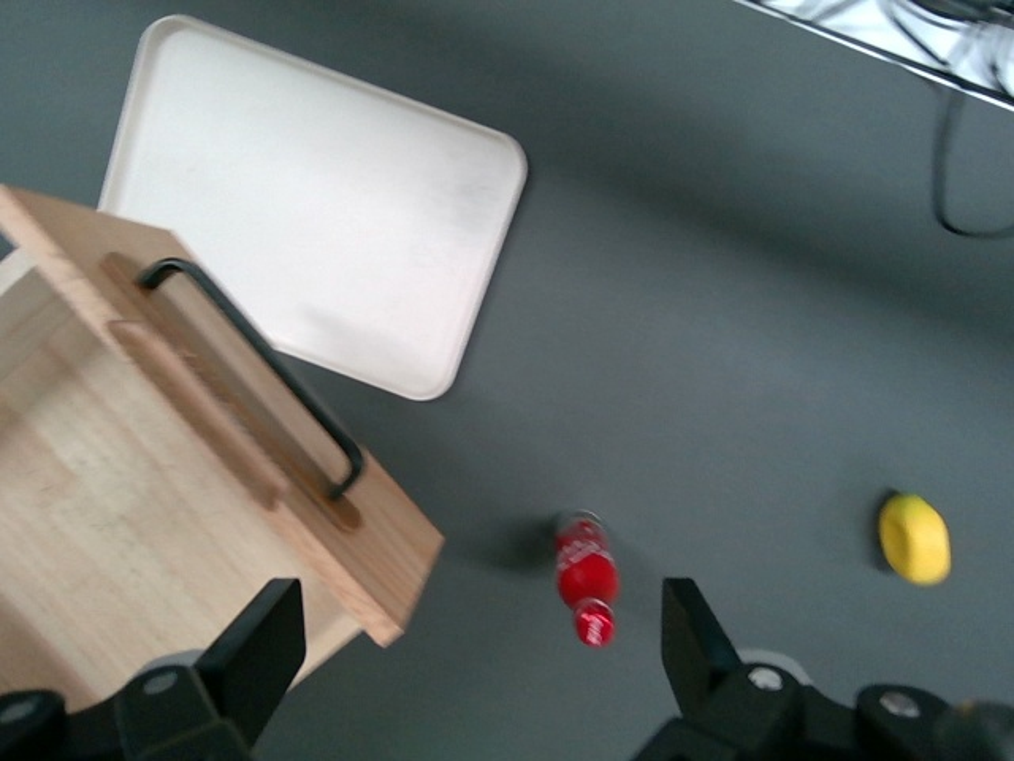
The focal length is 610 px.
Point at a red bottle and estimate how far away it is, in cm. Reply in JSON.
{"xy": [587, 569], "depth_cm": 50.2}
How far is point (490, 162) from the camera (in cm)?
58.1
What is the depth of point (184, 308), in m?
0.36
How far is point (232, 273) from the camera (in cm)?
60.2
